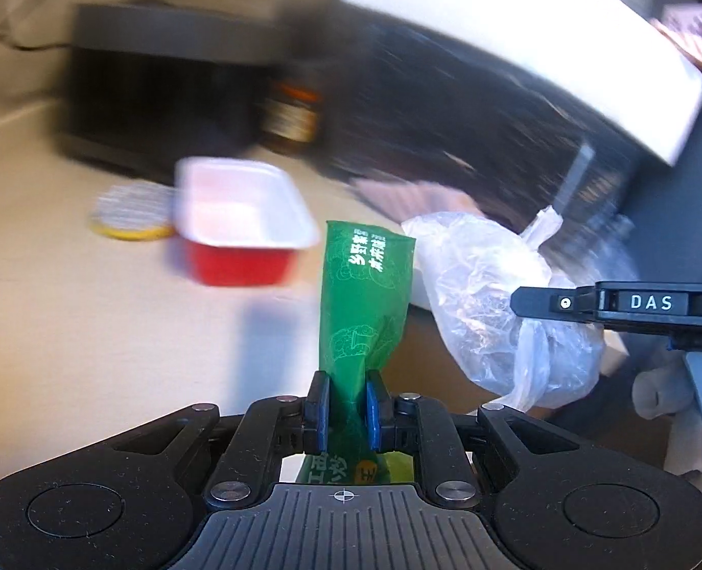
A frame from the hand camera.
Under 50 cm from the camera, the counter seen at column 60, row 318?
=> Yes
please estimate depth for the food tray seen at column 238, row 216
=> It's 44.0 cm away.
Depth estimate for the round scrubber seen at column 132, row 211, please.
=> Maybe 36.4 cm.
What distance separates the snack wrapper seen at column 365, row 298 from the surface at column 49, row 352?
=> roughly 24.7 cm
